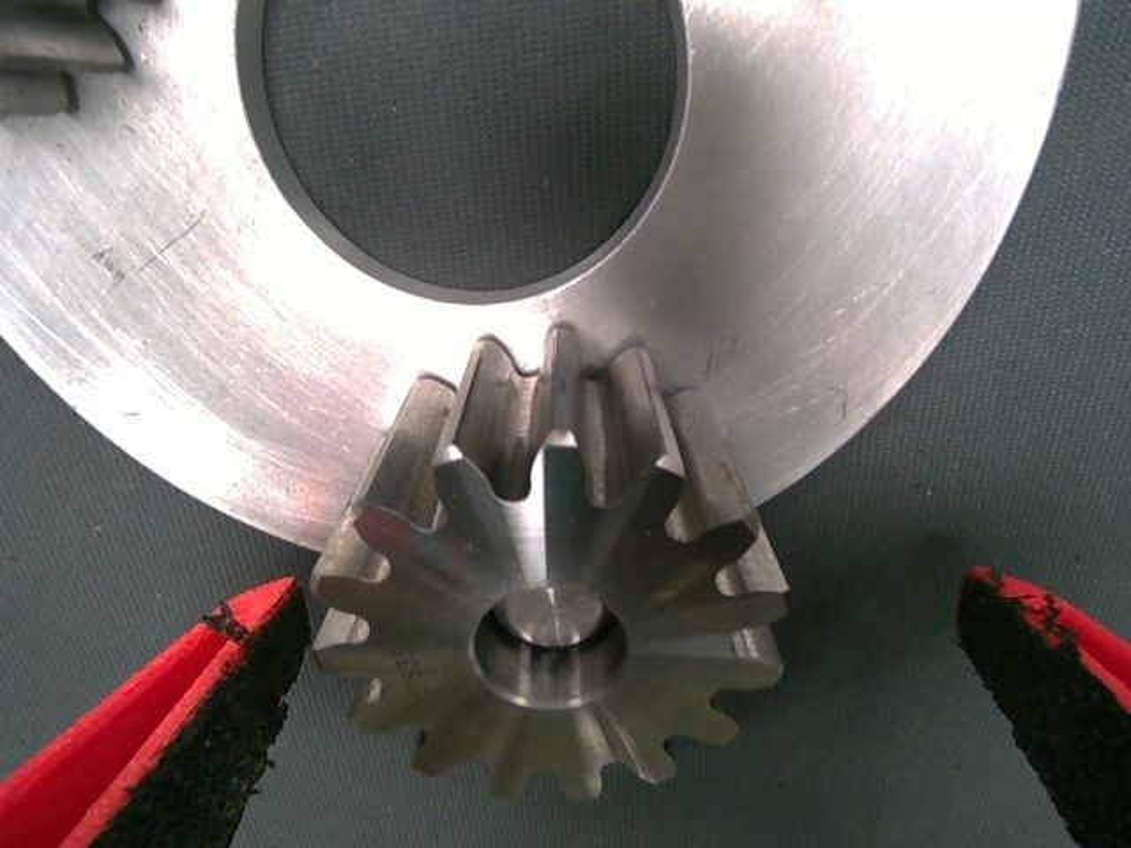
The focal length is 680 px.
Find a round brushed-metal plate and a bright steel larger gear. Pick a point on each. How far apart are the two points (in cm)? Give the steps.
Round brushed-metal plate: at (819, 225), depth ≈ 8.3 cm
Bright steel larger gear: at (548, 573), depth ≈ 7.0 cm
Difference across the image ≈ 5.1 cm
Depth difference = 8.3 - 7.0 = 1.3 cm
Distance = √(difference across the image² + depth difference²) = √(5.1² + 1.3²) = 5.3 cm
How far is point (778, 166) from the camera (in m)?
0.080
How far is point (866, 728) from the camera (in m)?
0.132
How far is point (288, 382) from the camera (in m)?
0.090
